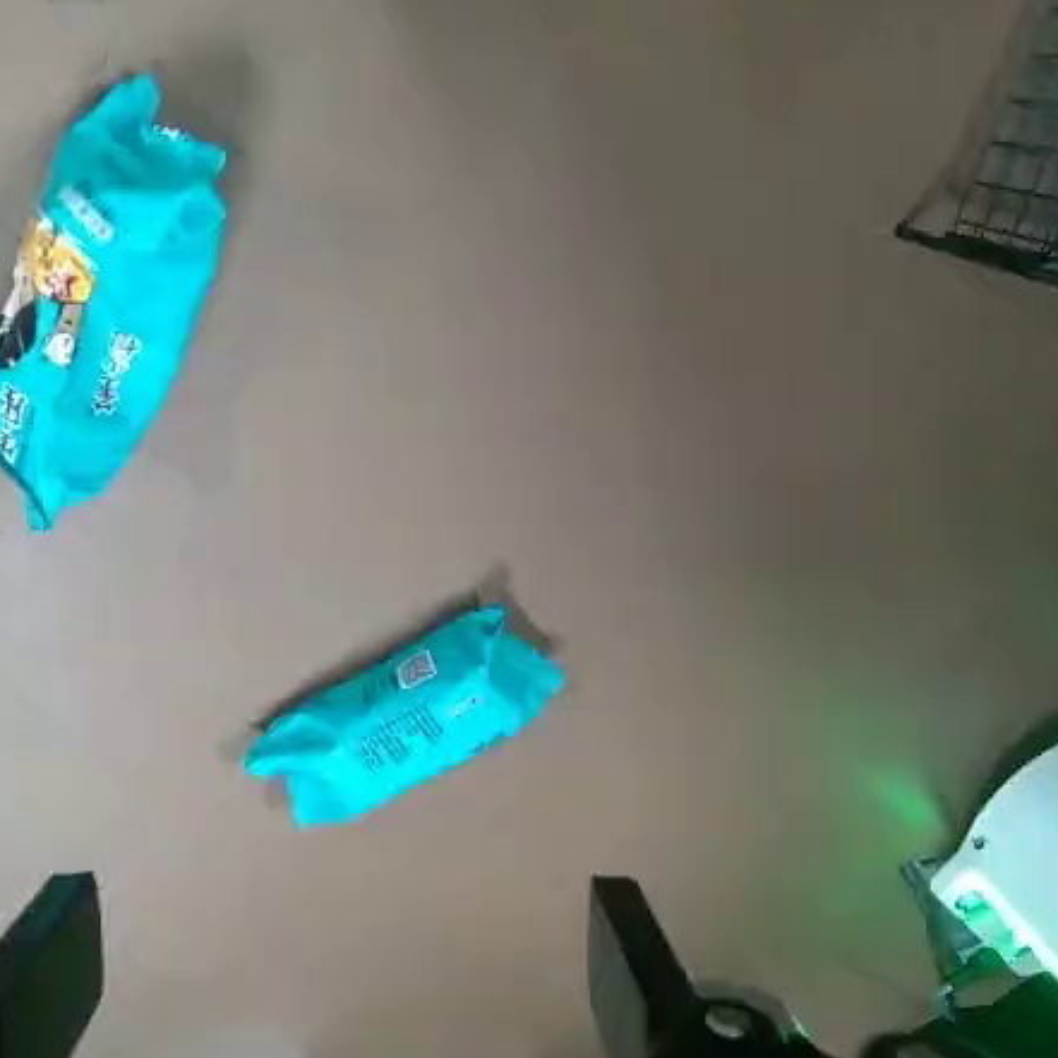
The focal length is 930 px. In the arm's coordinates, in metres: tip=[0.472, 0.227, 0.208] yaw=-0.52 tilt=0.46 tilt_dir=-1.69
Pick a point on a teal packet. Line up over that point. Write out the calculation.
Teal packet: pixel (380, 732)
Spot straight below the gripper: (269, 436)
Error right in the picture ≈ 0.032 m
Error up in the picture ≈ -0.116 m
Picture right, in the arm's axes = (cos(yaw), sin(yaw)) = (cos(-0.52), sin(-0.52)) = (0.868, -0.497)
Picture up, in the arm's axes = (-sin(yaw), cos(yaw)) = (0.497, 0.868)
Move = error right × picture right + error up × picture up = 0.032 × (0.868, -0.497) + (-0.116) × (0.497, 0.868) = (-0.030, -0.117) m
New position = tip + move = (0.472, 0.227) + (-0.030, -0.117) = (0.442, 0.110) m
Length of the move = √((-0.030)² + (-0.117)²) = 0.121 m
Lined up already (within 0.02 m)? 0.121 ≥ 0.02, so no
